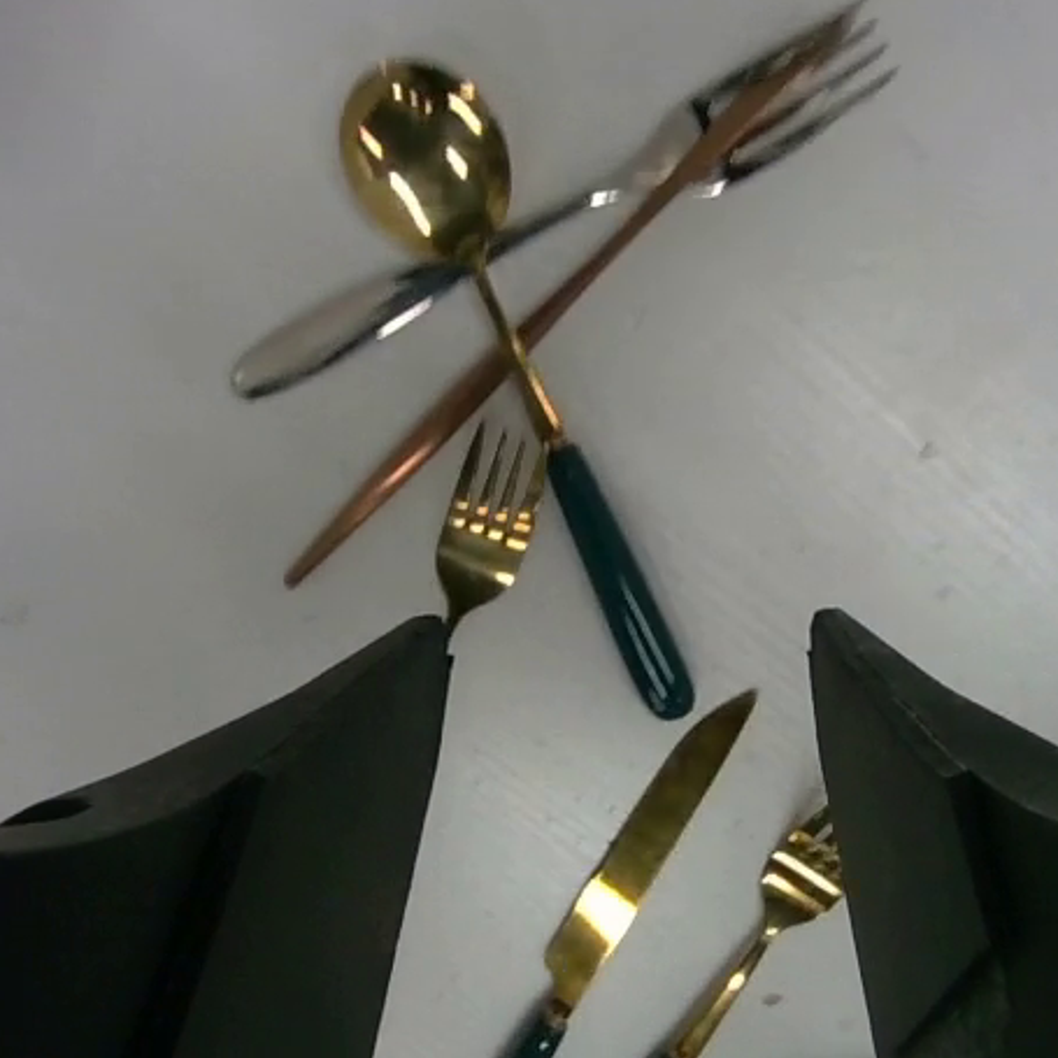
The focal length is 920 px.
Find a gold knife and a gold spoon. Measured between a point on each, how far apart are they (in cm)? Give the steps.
Gold knife: at (635, 868), depth: about 27.0 cm
Gold spoon: at (426, 156), depth: about 21.9 cm
Difference across the image: about 19.6 cm
Depth difference = 27.0 - 21.9 = 5.1 cm
Straight-line distance = sqrt(difference across the image^2 + depth difference^2) = sqrt(19.6^2 + 5.1^2) = 20.3 cm
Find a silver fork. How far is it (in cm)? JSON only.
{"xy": [496, 238], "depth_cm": 24.4}
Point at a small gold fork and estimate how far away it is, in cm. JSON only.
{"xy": [489, 519], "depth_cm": 25.6}
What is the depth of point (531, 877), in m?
0.27
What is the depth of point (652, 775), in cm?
26.9
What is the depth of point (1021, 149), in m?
0.25
